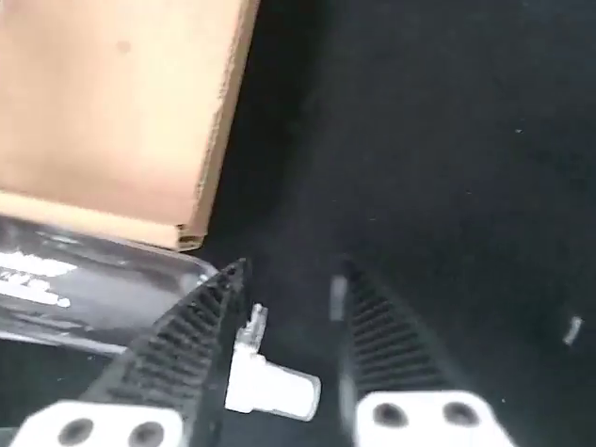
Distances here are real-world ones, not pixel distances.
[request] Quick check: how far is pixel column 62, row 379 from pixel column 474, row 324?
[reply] 0.171 m.
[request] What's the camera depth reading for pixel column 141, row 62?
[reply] 0.178 m.
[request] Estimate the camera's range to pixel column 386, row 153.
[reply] 0.184 m.
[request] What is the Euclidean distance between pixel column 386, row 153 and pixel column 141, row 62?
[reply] 0.110 m.
